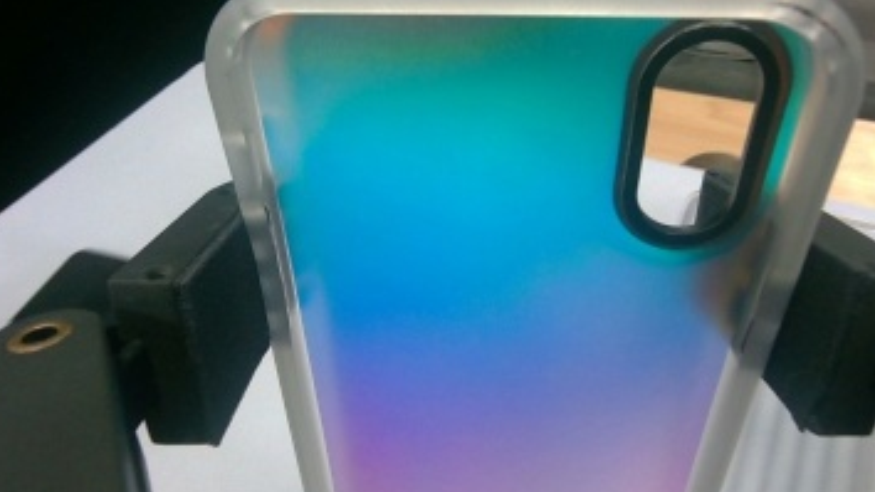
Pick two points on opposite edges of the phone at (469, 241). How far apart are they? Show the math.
Actual span ≈ 8.1 cm
Edge pixels: (253, 241), (807, 241)
Span in the image = 807 − 253 = 554 px
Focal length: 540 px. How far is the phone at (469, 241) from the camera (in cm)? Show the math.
Depth = focal length × actual span ÷ span in the image = 540 × 8.1 ÷ 554 = 7.9 cm
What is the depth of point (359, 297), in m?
0.09
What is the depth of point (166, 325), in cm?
6.9
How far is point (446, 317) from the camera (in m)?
0.09
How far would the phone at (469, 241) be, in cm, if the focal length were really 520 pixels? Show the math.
Depth = focal length × actual span ÷ span in the image = 520 × 8.1 ÷ 554 = 7.6 cm
